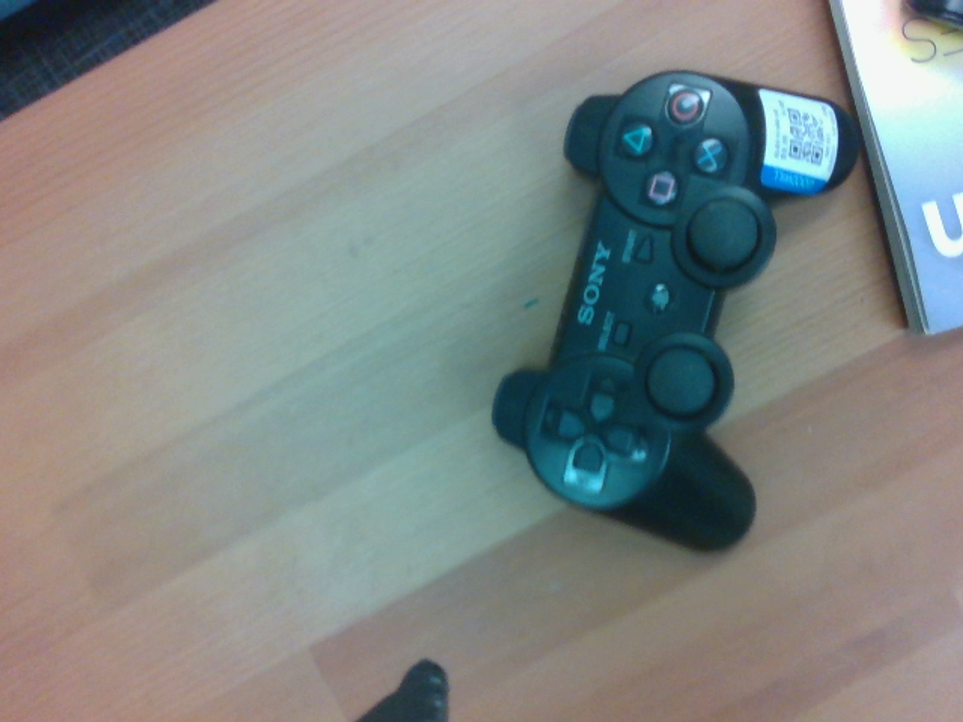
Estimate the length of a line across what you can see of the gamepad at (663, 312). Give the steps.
True size ≈ 13.1 cm
Edges: (606, 513), (730, 80)
Apparent size = sqrt((730 - 606)^2 + (513 - 80)^2) = 450 px
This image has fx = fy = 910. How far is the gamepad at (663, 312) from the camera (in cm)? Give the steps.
Depth = focal length * true size / apparent size = 910 * 13.1 / 450 = 26.5 cm
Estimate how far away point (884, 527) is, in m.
0.30
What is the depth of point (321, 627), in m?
0.31
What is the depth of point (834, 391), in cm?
30.2
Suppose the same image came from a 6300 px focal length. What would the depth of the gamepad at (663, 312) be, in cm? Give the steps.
Depth = focal length * true size / apparent size = 6300 * 13.1 / 450 = 183.4 cm
